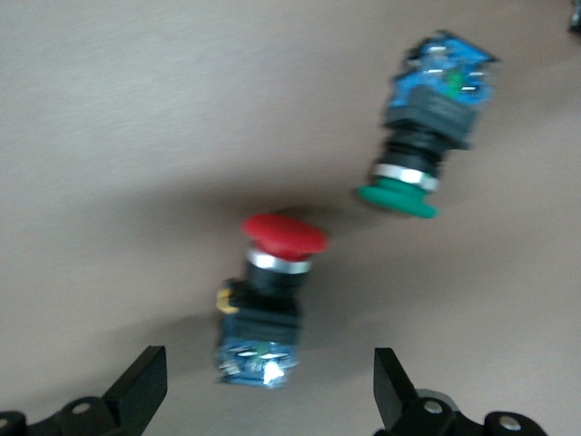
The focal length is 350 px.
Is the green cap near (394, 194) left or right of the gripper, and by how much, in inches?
2.2 inches to the right
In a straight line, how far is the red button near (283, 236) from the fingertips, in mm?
57 millimeters
